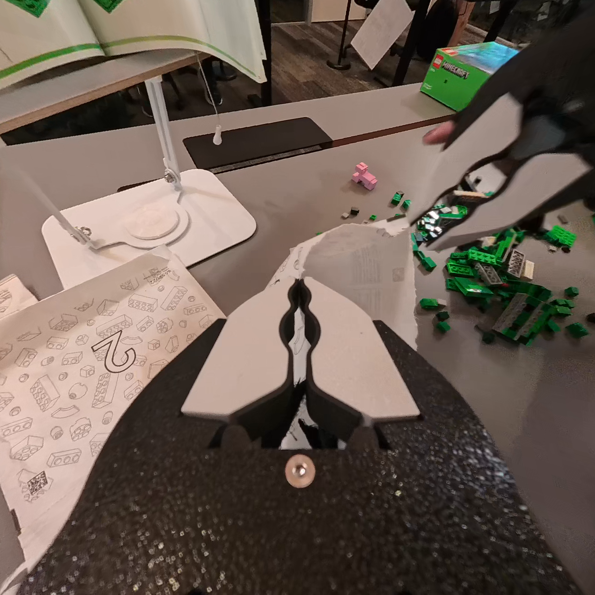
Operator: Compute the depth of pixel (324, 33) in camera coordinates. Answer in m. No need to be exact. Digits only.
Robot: 3.00
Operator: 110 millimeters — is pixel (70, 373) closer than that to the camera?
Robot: No
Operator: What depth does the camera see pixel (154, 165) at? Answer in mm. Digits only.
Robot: 389
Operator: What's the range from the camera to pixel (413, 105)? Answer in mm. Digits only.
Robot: 576
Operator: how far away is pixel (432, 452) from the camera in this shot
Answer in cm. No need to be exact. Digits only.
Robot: 6
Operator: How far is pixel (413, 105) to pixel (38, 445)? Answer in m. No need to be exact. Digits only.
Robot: 0.83
